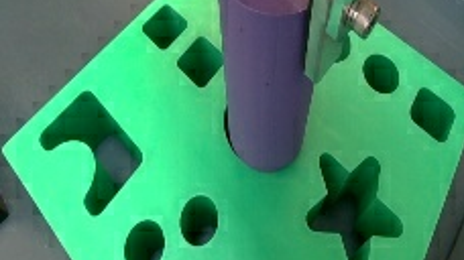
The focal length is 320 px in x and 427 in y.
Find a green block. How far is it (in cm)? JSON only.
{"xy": [338, 240], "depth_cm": 17.6}
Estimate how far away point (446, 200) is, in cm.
24.1
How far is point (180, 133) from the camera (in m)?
0.201
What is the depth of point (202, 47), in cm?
24.3
